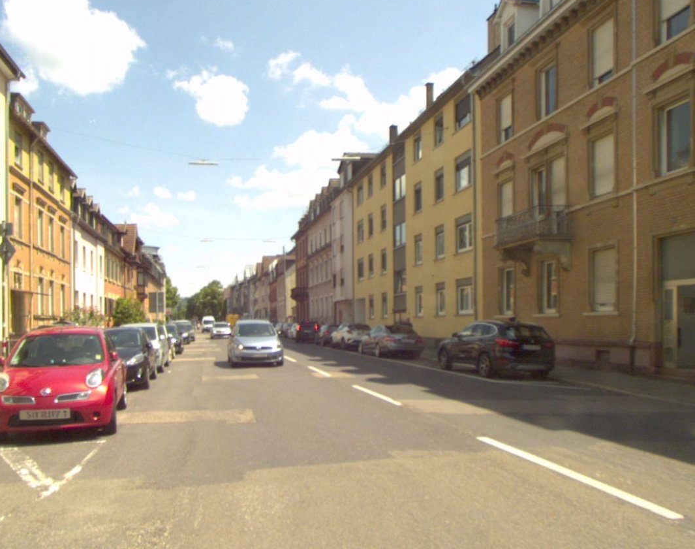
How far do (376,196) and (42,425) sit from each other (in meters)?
34.8

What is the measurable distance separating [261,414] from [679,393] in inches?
375

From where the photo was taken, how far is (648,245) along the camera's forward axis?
1630 centimetres

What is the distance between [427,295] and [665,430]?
22394 millimetres

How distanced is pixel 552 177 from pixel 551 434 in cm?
1416

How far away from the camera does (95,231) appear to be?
39.8 meters

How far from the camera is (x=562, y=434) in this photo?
8347 millimetres

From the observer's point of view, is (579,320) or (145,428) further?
(579,320)

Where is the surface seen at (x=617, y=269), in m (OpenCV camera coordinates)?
(7.47, -0.06, 17.86)

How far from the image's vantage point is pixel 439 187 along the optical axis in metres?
30.6

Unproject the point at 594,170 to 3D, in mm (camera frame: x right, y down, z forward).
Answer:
(7128, -2944, 18833)

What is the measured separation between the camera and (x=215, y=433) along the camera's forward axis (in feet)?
27.6

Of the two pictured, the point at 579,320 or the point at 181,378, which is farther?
the point at 579,320

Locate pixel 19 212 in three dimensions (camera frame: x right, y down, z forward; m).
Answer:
(-14.78, -2.78, 25.54)

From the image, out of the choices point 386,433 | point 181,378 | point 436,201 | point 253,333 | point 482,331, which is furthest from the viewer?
point 436,201

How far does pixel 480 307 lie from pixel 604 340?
7863 millimetres

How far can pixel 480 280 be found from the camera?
2567 cm

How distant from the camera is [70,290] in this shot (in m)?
33.8

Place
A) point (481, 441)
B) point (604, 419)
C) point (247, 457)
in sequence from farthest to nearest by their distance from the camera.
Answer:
point (604, 419)
point (481, 441)
point (247, 457)

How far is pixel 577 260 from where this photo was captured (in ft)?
63.4

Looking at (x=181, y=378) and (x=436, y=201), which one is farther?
(x=436, y=201)

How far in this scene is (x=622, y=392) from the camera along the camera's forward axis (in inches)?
565

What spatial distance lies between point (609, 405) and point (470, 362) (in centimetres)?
574
